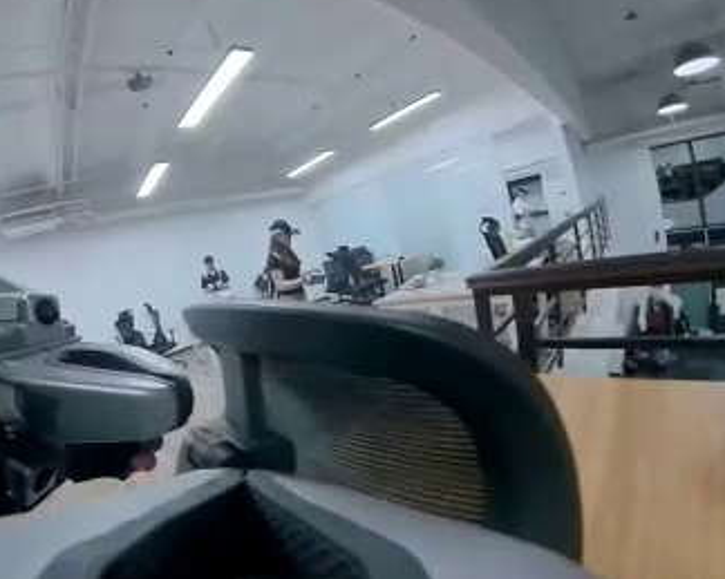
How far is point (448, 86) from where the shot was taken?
5.40 m

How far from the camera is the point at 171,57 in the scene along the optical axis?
276.7 centimetres

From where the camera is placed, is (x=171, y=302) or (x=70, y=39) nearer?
(x=70, y=39)

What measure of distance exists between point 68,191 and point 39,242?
3.333 ft

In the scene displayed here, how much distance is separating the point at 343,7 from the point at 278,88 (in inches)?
60.63

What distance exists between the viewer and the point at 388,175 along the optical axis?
6411mm

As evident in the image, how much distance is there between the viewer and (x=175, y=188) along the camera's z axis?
513.0cm

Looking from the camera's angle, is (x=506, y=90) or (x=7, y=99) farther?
(x=506, y=90)

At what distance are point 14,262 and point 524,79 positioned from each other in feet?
22.97

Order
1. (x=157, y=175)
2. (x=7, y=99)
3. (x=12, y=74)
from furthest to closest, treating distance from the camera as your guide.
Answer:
(x=157, y=175)
(x=7, y=99)
(x=12, y=74)

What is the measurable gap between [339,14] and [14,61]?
10.770 feet

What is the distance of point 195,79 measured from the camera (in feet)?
10.88

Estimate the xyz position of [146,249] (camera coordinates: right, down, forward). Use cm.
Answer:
(-356.9, -74.0, 488.3)

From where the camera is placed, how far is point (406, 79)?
530.3cm

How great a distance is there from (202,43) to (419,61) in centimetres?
340.0

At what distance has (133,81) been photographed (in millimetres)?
1957

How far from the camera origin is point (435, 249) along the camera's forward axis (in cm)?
638.3

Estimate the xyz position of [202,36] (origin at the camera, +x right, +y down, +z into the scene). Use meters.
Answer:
(-1.393, -2.599, 2.701)

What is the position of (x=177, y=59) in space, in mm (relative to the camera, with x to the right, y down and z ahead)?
(-1755, -2524, 2840)

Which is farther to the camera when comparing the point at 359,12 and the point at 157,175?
the point at 157,175

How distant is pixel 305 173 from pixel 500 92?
3.72 metres

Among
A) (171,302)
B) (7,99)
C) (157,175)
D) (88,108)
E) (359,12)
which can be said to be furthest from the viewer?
(171,302)

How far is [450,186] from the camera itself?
6.07 m
